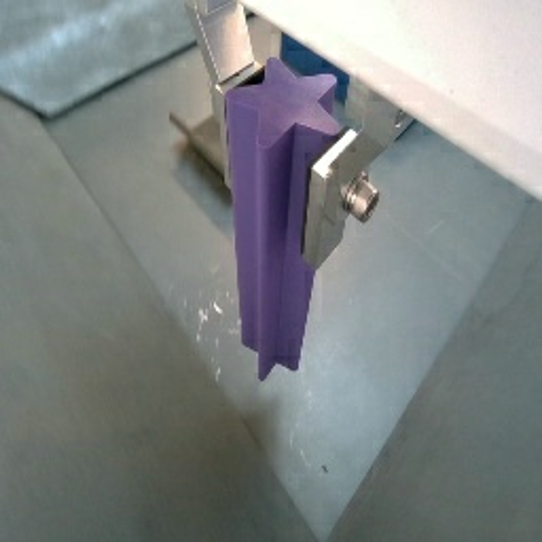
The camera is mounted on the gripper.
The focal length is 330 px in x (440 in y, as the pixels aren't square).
Operator: Relative to the camera, is point column 272, row 113 nearer than point column 363, row 418?
Robot: yes
Operator: What distance is point column 212, row 498 from the camera at? No need to be exact. Spell it out.
Robot: twenty-one centimetres
Operator: Camera distance of point column 96, row 17? No need to be exact. Spell it out.
Robot: fifty centimetres
